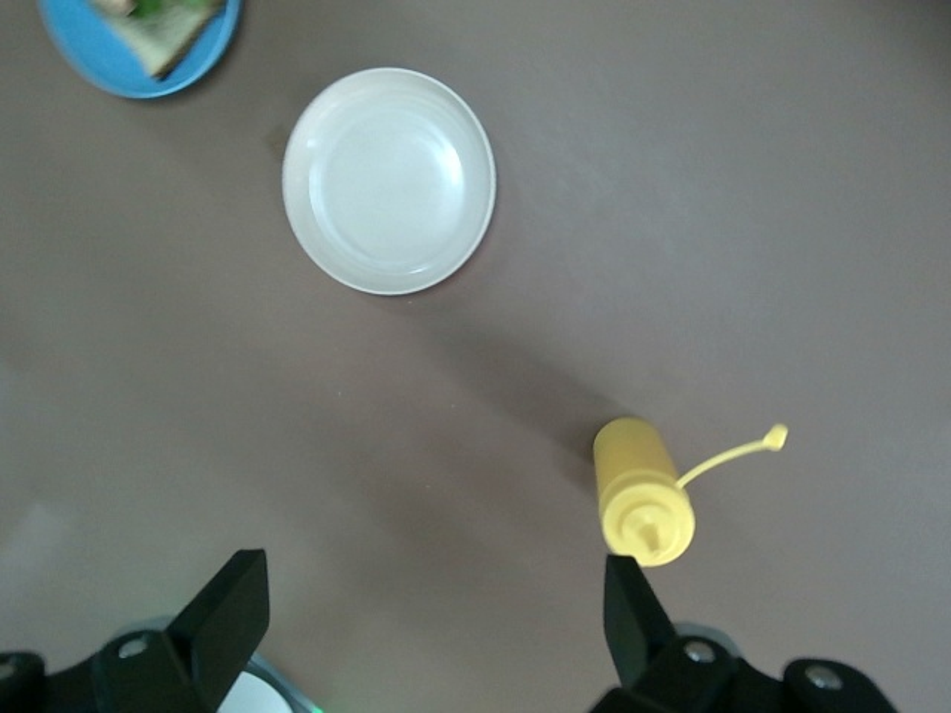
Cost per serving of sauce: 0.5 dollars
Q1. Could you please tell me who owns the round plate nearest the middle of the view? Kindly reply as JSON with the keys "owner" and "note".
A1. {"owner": null, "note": "I'm sorry, but the photo can't show who owns the plate."}

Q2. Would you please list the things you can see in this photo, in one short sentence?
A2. I can see a white plate, a blue plate with food on it, a yellow squeeze bottle, black gripper fingers and part of a pale object at the bottom edge.

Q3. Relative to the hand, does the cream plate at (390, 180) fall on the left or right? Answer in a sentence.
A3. It's left for the cream plate at (390, 180).

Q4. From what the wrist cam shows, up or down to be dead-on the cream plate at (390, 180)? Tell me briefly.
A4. Up.

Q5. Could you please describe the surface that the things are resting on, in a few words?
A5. A plain, smooth, grey-brown surface.

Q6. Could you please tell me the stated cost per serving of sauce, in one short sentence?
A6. The stated cost per serving of sauce is 0.5 dollars.

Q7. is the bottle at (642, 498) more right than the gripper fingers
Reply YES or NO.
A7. YES

